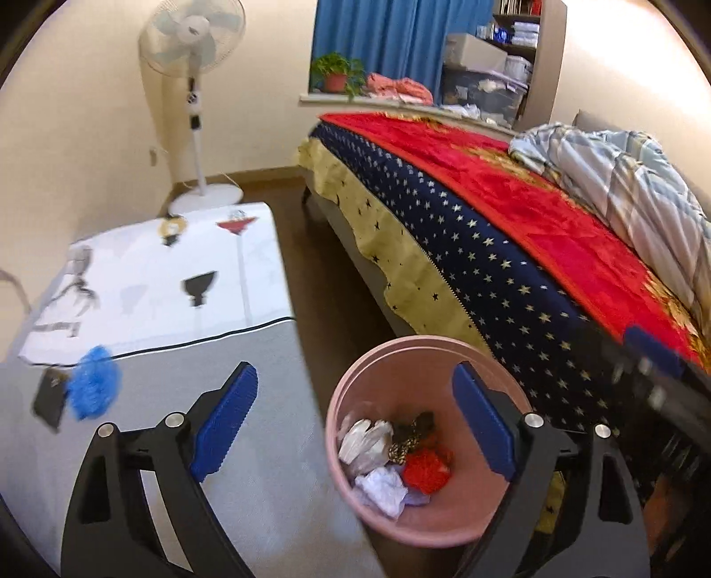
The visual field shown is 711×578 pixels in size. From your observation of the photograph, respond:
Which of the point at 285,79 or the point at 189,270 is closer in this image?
the point at 189,270

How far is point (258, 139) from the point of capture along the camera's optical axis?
1263 mm

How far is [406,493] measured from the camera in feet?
1.174

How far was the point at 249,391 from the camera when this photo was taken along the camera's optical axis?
0.102 meters

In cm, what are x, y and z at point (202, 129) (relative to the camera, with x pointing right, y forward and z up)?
(-79.7, 107.8, 83.4)

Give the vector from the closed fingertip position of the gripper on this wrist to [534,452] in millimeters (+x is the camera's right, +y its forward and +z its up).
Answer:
(50, -76, -11)

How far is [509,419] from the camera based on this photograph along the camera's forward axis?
7.1cm

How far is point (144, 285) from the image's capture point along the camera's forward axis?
332 mm

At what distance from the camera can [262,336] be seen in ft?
0.972

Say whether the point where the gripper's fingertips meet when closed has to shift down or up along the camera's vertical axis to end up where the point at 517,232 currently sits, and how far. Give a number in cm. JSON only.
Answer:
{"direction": "up", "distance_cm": 10.8}

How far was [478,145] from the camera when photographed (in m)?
0.761

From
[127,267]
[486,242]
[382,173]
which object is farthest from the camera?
[382,173]

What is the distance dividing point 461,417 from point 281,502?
296 mm

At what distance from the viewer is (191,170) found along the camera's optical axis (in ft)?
3.944

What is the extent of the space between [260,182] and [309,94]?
1.926 ft

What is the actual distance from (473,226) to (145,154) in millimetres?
1225

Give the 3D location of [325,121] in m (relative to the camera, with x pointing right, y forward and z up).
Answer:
(-0.112, 0.854, 0.612)

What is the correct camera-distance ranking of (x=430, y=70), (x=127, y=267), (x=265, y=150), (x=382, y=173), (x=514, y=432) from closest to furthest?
(x=514, y=432) < (x=127, y=267) < (x=382, y=173) < (x=265, y=150) < (x=430, y=70)

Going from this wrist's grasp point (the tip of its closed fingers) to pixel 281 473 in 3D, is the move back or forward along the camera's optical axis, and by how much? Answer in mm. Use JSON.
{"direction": "forward", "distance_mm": 62}

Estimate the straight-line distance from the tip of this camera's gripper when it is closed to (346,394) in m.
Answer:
0.167

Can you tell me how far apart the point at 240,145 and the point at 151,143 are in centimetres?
52.1

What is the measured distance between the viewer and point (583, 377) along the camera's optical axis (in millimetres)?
198

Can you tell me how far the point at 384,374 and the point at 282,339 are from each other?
136 mm

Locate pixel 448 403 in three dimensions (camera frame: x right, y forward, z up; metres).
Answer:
(0.139, 0.375, -0.171)

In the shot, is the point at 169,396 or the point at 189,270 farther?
the point at 189,270

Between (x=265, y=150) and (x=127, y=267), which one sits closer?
(x=127, y=267)

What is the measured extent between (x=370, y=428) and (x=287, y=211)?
1.083 m
